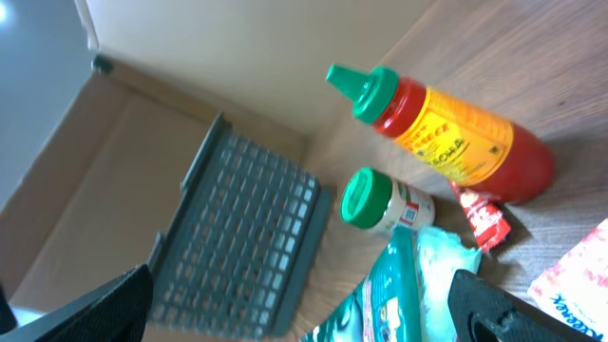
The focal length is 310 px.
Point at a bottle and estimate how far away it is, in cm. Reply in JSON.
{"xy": [478, 147], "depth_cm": 21.1}
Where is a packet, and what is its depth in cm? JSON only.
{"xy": [568, 290], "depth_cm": 16.7}
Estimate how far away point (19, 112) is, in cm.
98.0
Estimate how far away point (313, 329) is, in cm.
48.5
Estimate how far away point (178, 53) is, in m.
0.93
